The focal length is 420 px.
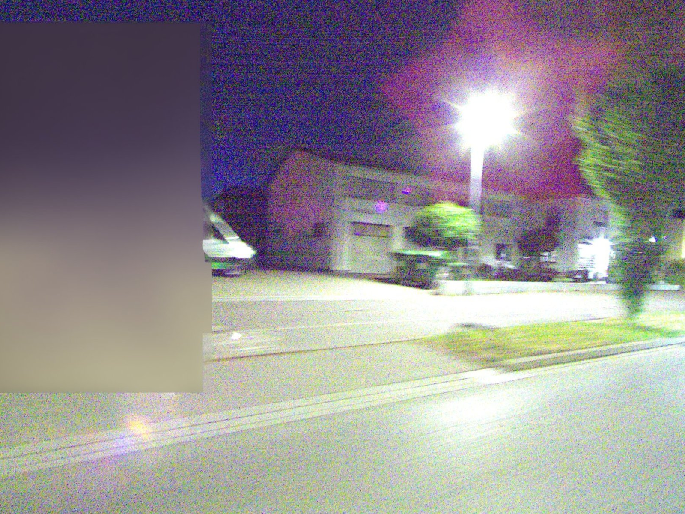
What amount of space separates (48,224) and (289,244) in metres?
19.8

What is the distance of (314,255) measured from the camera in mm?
25489

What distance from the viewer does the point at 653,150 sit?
9.33 meters

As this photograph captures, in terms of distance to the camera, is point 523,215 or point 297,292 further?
point 523,215

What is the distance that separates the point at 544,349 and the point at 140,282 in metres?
10.4

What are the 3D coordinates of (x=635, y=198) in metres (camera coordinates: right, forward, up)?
(6.58, 9.82, 1.26)

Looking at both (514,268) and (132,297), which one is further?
(514,268)

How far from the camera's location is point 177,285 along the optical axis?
38.7 feet

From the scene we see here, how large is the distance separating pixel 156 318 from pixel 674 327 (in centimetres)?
1057

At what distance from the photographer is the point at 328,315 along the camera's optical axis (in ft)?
29.7

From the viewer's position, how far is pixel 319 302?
1085 cm

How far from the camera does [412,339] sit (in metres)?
7.31

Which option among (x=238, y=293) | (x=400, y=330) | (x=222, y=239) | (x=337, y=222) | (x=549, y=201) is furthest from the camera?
(x=549, y=201)

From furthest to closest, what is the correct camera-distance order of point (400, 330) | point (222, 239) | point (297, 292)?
point (222, 239) → point (297, 292) → point (400, 330)

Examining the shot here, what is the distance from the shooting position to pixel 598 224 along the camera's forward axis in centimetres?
3151

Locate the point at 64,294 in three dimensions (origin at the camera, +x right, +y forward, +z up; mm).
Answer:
(-6240, 9158, -797)

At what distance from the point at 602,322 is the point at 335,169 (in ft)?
54.4

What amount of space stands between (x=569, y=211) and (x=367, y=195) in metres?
15.0

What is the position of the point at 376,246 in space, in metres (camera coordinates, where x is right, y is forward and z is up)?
(2.07, 25.83, 0.64)

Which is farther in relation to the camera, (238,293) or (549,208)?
(549,208)

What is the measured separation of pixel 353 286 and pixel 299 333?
7742mm

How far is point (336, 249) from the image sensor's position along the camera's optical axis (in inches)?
941

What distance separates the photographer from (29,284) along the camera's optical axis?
8.72 m
